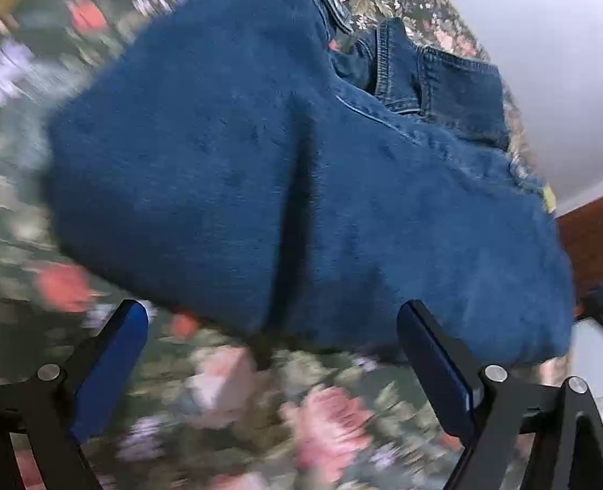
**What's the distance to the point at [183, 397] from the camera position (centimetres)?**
Estimated at 14.0 cm.

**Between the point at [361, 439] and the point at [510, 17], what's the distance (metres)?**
About 1.670 m, straight-line.

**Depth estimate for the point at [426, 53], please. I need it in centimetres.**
That's 26.5 cm.

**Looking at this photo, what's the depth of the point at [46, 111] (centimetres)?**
9.2 cm.

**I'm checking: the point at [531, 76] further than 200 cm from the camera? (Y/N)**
N.

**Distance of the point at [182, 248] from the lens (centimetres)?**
11.0 cm or so.

